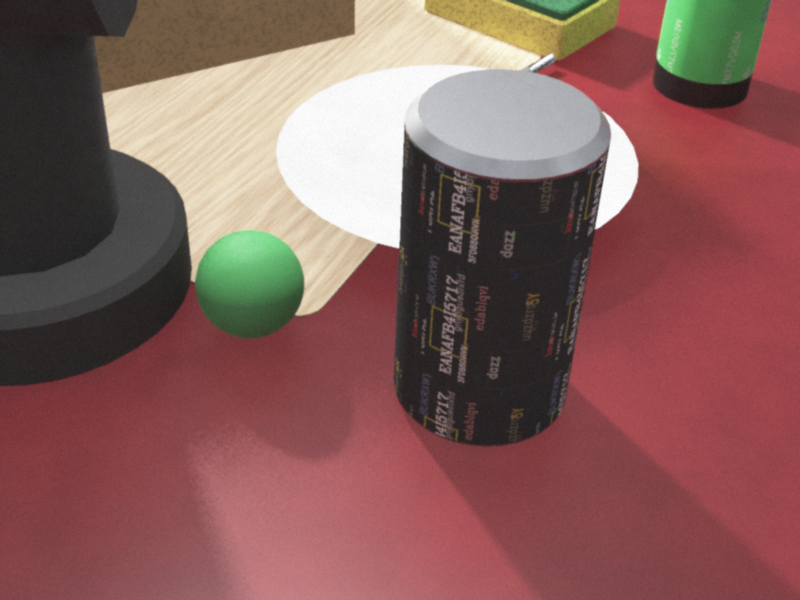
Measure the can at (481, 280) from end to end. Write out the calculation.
Physical size ≈ 13.2 cm
Endpoints: (453, 441), (518, 70)
Size in the image = √((518 − 453)² + (441 − 70)²) = 377 px
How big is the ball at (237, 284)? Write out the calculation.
Physical size ≈ 4.2 cm
Endpoints: (195, 284), (304, 284)
Size in the image = 304 − 195 = 109 px
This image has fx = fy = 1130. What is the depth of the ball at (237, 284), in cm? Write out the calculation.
Depth = focal length × physical size / size in the image = 1130 × 4.2 / 109 = 43.5 cm
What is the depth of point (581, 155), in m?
0.342
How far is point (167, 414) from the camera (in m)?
0.419
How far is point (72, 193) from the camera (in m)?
0.415
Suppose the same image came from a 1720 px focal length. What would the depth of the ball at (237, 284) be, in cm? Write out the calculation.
Depth = focal length × physical size / size in the image = 1720 × 4.2 / 109 = 66.3 cm
